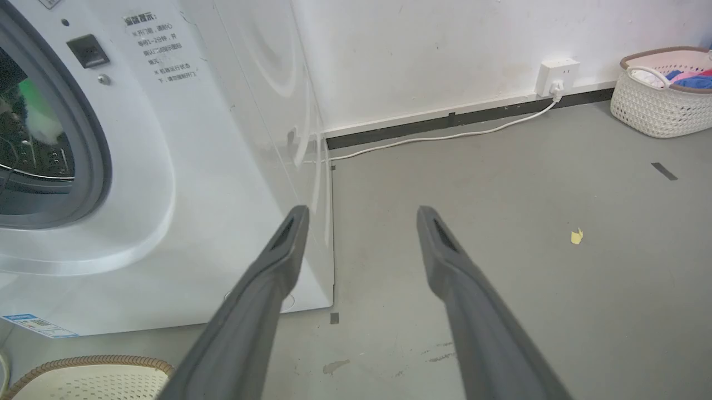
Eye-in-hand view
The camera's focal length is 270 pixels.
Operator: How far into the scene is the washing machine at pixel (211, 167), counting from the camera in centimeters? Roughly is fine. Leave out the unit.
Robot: 26
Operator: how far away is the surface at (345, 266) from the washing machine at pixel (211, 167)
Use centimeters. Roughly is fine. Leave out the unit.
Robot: 39
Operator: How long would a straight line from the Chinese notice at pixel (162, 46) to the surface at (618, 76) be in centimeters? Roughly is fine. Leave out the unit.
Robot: 113
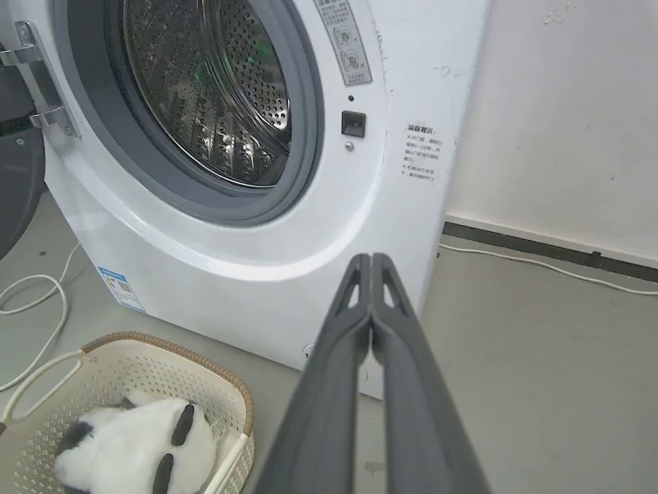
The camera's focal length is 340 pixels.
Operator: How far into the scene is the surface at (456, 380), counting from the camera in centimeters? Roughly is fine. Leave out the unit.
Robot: 61
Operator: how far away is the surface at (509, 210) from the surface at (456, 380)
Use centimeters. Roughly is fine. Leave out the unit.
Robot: 45
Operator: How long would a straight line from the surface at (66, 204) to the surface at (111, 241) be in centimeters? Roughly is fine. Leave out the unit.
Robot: 9
